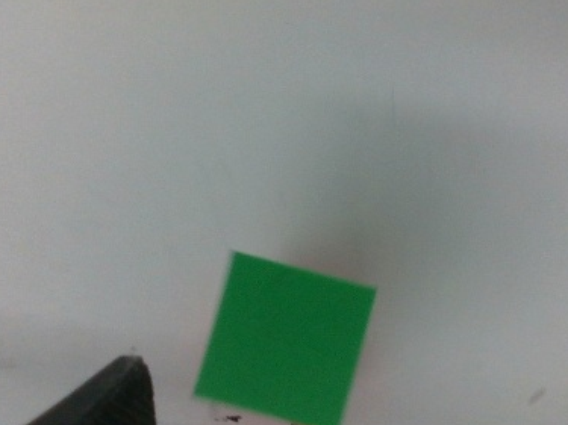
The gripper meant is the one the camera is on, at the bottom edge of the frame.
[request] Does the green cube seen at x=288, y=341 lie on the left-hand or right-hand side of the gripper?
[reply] left
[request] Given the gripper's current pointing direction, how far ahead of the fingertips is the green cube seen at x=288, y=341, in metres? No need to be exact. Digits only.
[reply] 0.08
